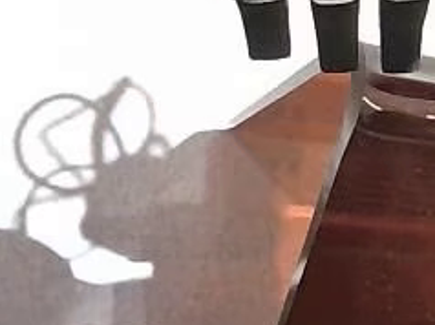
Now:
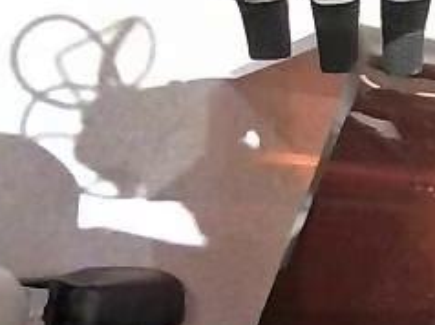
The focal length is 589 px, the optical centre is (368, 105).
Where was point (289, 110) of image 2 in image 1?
[291, 160]
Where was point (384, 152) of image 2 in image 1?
[391, 185]
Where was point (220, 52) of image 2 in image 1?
[219, 101]
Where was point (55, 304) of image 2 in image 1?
out of view
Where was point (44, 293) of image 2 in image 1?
out of view
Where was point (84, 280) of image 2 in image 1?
out of view
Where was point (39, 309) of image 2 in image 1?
out of view
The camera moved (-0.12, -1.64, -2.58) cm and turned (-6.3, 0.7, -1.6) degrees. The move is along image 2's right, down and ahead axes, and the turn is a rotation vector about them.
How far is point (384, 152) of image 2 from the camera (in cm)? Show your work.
Match in image 1: (391, 185)
Lens distortion: small
With the camera's turn undone = (391, 185) rotated by (6.3, -0.7, 1.6) degrees = (382, 120)
Disparity in y = 120 - 152 = -32 px
Pixels from centre = 120 - 105 = 15 px
Depth = (focal length * move down - pixels from centre * move ahead) / disparity = (589 * (-1.64) - 15 * (-2.58)) / (-32) = (-965.96 - (-38.7)) / (-32) = -927.26 / (-32) = 29.0 cm
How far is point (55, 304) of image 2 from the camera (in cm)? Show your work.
Match in image 1: out of view, so can't triangulate
Estimated depth ≈ 46.5 cm
